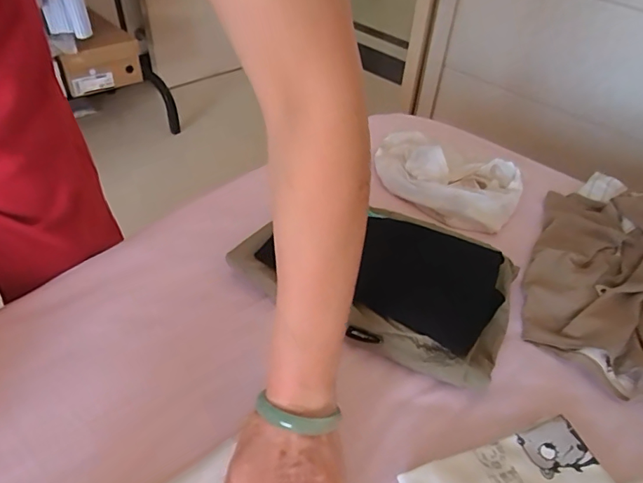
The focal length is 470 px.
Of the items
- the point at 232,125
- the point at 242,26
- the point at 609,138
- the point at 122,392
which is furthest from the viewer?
the point at 232,125

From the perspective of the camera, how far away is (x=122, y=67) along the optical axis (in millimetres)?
1456

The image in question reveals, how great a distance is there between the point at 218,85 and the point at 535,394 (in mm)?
1520

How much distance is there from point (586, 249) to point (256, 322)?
40.4cm

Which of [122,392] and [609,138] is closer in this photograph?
[122,392]

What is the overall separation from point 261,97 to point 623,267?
504 mm

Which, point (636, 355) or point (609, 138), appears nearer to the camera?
point (636, 355)

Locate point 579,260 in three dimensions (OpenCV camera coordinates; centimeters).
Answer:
(31.8, 2.4, 55.6)

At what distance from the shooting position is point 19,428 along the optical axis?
411mm

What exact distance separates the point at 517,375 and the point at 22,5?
581 millimetres

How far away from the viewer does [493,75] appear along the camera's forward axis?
1189 mm

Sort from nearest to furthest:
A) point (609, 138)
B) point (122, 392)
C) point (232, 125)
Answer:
point (122, 392)
point (609, 138)
point (232, 125)

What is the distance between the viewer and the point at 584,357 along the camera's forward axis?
0.46 meters

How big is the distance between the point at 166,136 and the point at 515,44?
45.94 inches

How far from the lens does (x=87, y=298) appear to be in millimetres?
536

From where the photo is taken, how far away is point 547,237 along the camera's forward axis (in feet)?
2.04

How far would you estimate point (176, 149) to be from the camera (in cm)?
169.7

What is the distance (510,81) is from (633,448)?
99.5 cm

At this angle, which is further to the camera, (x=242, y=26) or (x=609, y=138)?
(x=609, y=138)

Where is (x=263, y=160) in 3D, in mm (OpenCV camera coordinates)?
(-196, -282, 1668)

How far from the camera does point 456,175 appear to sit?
69.1cm

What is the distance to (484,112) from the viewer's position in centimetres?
122.3

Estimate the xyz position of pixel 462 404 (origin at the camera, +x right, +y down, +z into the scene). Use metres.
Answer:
(0.131, 0.151, 0.429)
